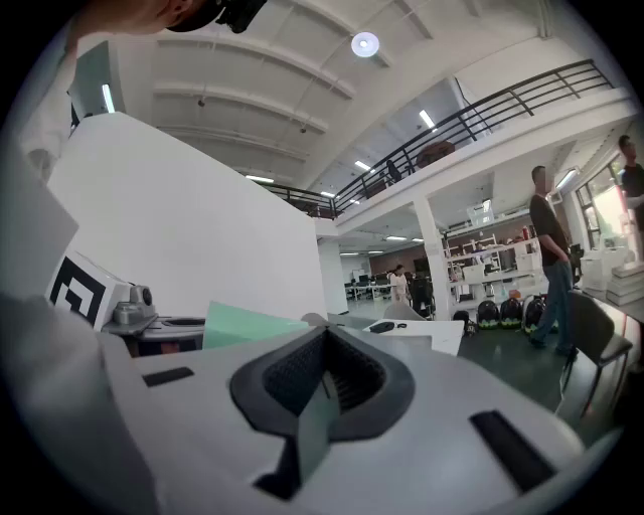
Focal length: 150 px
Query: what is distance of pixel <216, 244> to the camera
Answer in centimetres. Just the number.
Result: 126.1
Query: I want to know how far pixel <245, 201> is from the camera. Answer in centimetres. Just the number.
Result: 154.2
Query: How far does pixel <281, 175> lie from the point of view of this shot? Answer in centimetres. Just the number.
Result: 664.9
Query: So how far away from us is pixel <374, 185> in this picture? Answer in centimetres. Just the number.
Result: 363.2
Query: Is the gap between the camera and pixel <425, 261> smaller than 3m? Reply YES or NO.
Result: NO
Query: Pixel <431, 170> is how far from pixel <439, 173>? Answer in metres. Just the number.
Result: 0.153
